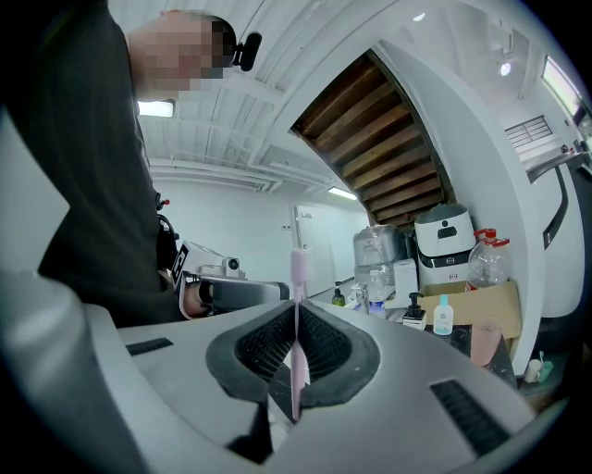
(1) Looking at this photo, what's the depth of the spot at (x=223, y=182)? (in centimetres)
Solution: 219.4 cm.
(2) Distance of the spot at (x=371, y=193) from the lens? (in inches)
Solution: 80.3 in.
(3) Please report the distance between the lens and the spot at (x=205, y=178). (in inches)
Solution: 80.1 in.
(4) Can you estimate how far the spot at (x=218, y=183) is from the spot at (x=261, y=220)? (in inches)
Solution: 39.9 in.
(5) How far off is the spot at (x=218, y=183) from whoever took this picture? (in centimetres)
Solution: 217.5 cm.
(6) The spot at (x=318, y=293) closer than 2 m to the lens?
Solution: Nope.
